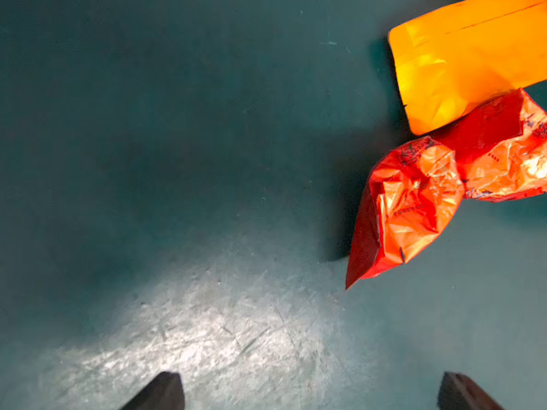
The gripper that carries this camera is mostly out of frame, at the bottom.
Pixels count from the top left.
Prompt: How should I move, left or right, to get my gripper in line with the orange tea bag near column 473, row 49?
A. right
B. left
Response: A

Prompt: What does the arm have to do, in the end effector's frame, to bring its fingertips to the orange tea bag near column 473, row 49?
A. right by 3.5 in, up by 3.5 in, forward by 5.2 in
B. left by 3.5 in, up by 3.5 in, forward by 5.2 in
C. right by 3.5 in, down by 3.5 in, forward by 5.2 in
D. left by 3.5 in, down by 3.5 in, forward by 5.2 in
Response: A

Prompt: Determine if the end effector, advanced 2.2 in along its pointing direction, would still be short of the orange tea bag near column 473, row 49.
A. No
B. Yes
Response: B

